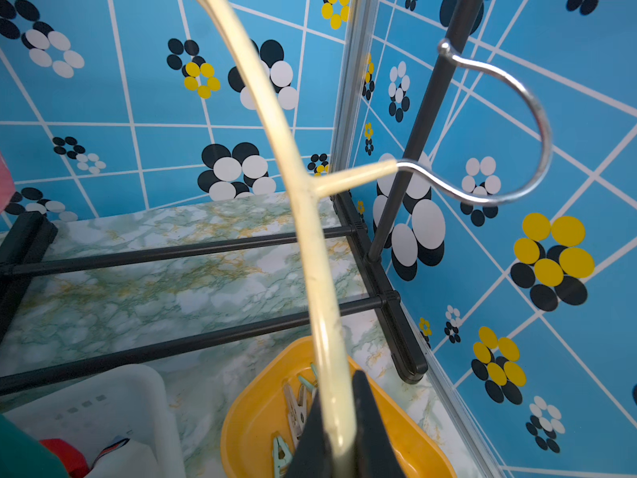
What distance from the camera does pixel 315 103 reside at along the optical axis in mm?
560

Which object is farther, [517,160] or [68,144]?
[68,144]

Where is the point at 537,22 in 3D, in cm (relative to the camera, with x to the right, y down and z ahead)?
(21.1, -19.5, 23.9)

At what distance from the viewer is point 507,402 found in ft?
1.131

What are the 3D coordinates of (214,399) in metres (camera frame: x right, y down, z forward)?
(-0.134, 0.194, 0.360)

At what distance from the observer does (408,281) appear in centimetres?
51.1

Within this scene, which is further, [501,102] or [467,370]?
[467,370]

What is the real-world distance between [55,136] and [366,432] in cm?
60.9

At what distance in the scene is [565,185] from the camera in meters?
0.242

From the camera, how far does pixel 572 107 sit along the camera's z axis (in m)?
0.227

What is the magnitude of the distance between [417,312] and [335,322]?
48.4cm

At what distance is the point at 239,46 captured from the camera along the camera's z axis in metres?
0.080

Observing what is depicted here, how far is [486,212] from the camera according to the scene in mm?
328

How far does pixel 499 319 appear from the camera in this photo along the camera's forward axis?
33.5cm

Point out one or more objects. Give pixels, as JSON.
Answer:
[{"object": "cream hanger", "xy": [312, 256]}]

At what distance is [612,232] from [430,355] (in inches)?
13.07

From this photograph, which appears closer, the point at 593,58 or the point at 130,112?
the point at 593,58

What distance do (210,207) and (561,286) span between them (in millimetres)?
595
